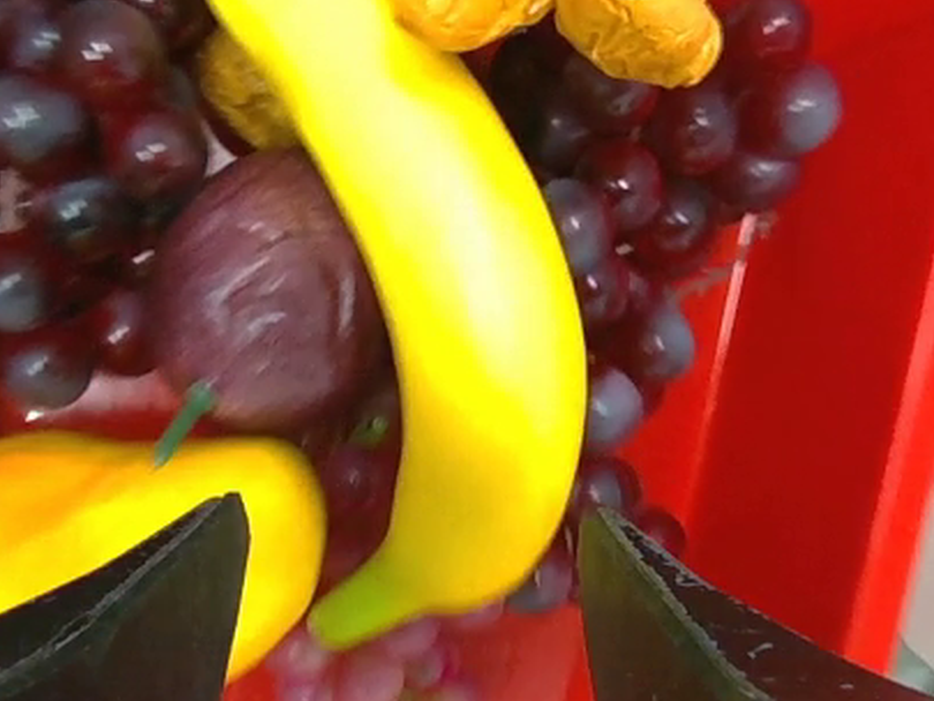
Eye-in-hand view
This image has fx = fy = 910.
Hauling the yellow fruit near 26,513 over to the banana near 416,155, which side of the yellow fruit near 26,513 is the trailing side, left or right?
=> Left
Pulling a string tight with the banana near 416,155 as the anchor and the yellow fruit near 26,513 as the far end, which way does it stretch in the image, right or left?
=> Left
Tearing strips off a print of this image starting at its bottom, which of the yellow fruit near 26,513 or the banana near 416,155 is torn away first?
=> The yellow fruit
